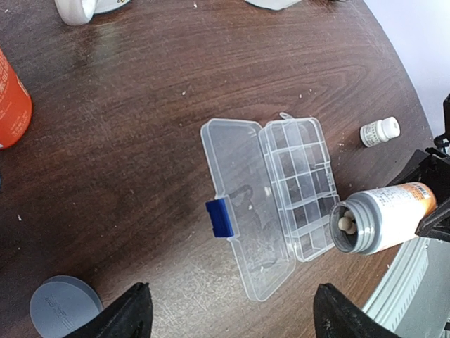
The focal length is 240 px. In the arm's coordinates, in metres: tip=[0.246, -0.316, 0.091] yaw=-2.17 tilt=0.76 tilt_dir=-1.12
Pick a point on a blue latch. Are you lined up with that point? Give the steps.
Blue latch: at (216, 207)
Spot straight below the gripper: (187, 268)
Offset right in the picture ≈ 0.010 m
Offset up in the picture ≈ 0.044 m
Picture right, in the arm's axes = (cos(yaw), sin(yaw)) = (cos(-2.17), sin(-2.17)) = (-0.564, -0.826)
Picture up, in the arm's axes = (-sin(yaw), cos(yaw)) = (0.826, -0.564)
Move = offset right × picture right + offset up × picture up = 0.010 × (-0.564, -0.826) + 0.044 × (0.826, -0.564) = (0.031, -0.033) m
Target = tip + move = (0.246, -0.316) + (0.031, -0.033) = (0.277, -0.349) m
Length of the move = √(0.031² + (-0.033)²) = 0.045 m
Lined up (within 0.02 m)? 0.045 ≥ 0.02, so no
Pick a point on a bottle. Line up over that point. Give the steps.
Bottle: at (384, 216)
Spot straight below the gripper: (187, 268)
Offset right in the picture ≈ 0.122 m
Offset up in the picture ≈ 0.035 m
Picture right, in the arm's axes = (cos(yaw), sin(yaw)) = (cos(-2.17), sin(-2.17)) = (-0.564, -0.826)
Picture up, in the arm's axes = (-sin(yaw), cos(yaw)) = (0.826, -0.564)
Move = offset right × picture right + offset up × picture up = 0.122 × (-0.564, -0.826) + 0.035 × (0.826, -0.564) = (-0.040, -0.121) m
Target = tip + move = (0.246, -0.316) + (-0.040, -0.121) = (0.206, -0.437) m
Length of the move = √((-0.040)² + (-0.121)²) = 0.127 m
Lined up before moving (within 0.02 m)? 0.127 ≥ 0.02, so no
